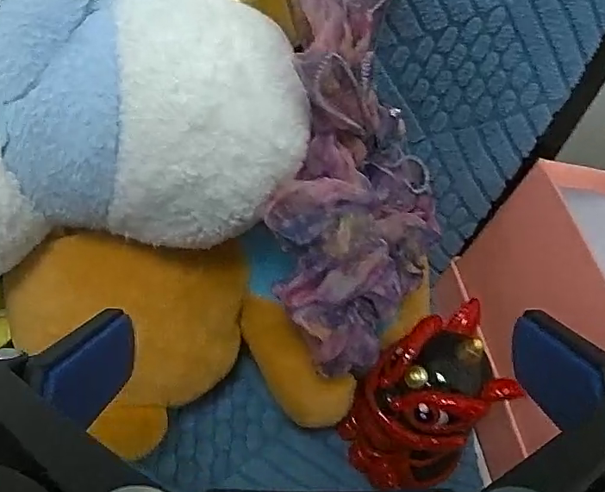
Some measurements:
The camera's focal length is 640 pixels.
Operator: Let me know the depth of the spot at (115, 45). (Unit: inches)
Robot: 7.7in
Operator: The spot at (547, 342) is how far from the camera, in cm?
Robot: 12.9cm
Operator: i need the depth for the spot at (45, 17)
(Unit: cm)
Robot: 19.3cm
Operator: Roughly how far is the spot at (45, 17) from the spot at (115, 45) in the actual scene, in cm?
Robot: 2.7cm
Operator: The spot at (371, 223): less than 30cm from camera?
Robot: yes
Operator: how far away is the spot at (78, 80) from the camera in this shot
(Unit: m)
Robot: 0.196m
